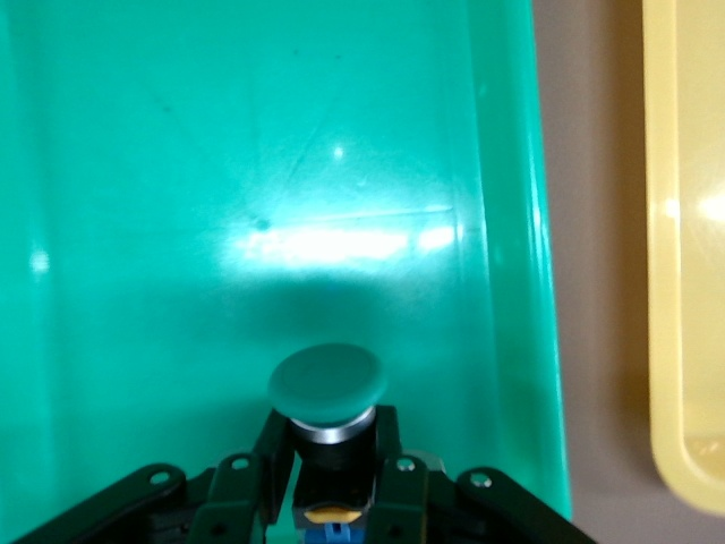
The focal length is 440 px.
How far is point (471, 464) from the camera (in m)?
0.211
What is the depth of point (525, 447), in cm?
20.2
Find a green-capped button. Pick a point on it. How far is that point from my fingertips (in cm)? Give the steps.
Where the fingertips would meet: pixel (336, 433), depth ≈ 16.4 cm
Green-capped button: pixel (326, 391), depth ≈ 13.6 cm
Forward = object depth - fingertip depth = 13.6 - 16.4 = -2.8 cm
Right of the fingertips ≈ -0.1 cm
Down from the fingertips ≈ -2.3 cm
Total distance = √(forward² + right² + down²) = √((-2.8)² + (-0.1)² + (-2.3)²) = 3.6 cm
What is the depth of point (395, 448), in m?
0.129
